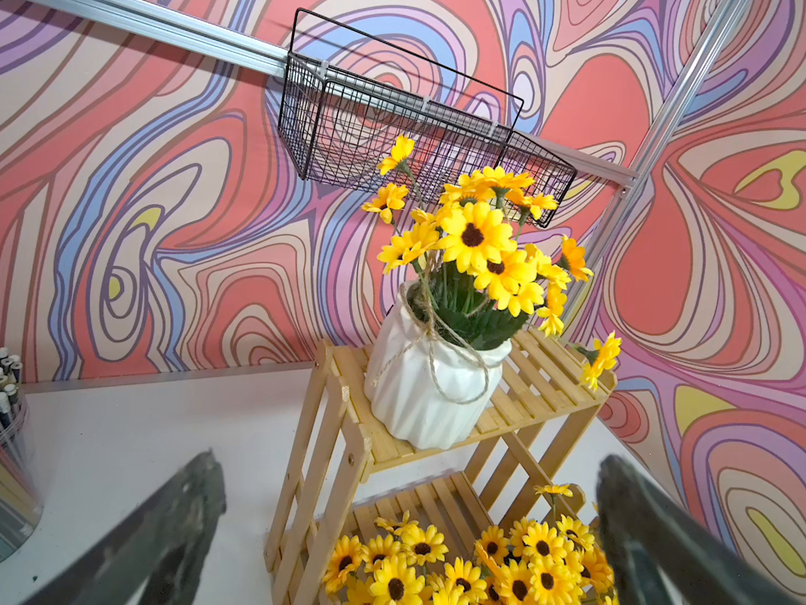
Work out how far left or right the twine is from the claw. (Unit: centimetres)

Measured sideways from the fingers, the position of the twine is 1.6 centimeters right.

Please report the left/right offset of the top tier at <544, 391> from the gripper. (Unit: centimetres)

The lateral move that lines the hand up with the top tier at <544, 391> is 13.5 centimeters right.

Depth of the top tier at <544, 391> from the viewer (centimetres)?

The top tier at <544, 391> sits 36.0 centimeters from the camera.

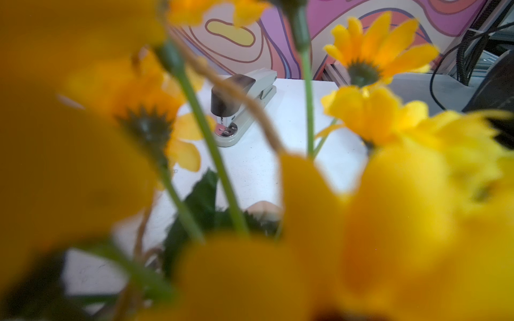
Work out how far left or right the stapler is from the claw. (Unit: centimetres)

Measured sideways from the fingers, the position of the stapler is 3.1 centimeters left.

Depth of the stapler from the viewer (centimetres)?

The stapler sits 22.1 centimeters from the camera.

